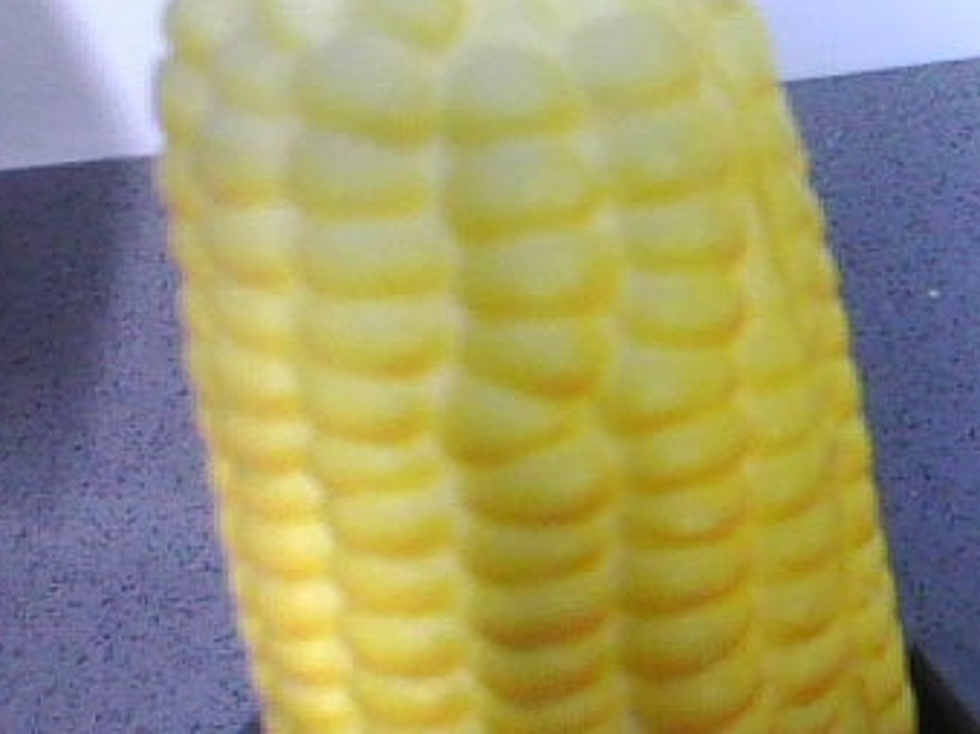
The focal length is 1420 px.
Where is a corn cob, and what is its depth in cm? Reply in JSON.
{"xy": [516, 325], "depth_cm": 7.9}
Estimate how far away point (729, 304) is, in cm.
8.3
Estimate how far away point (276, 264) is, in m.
0.081
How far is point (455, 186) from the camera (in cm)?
7.8
